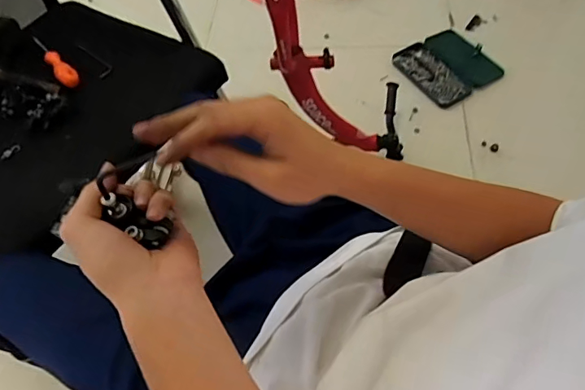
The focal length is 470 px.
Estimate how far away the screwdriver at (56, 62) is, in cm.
87.0
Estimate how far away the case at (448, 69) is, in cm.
140.2
